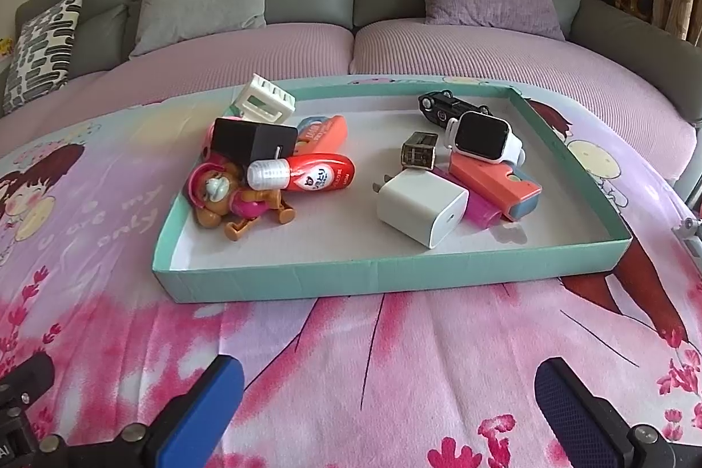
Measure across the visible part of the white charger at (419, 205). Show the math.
Real size ≈ 4.3 cm
Edge pixels: (402, 234), (437, 175)
Size in pixels = √((437 - 402)² + (234 - 175)²) = 69 px
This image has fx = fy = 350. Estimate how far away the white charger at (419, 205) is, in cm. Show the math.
Distance = focal length × real size / size in pixels = 350 × 4.3 / 69 = 21.8 cm
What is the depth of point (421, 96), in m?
0.310
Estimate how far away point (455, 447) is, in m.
0.135
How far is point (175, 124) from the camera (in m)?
0.340
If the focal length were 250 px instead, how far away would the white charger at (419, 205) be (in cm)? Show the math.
Distance = focal length × real size / size in pixels = 250 × 4.3 / 69 = 15.6 cm
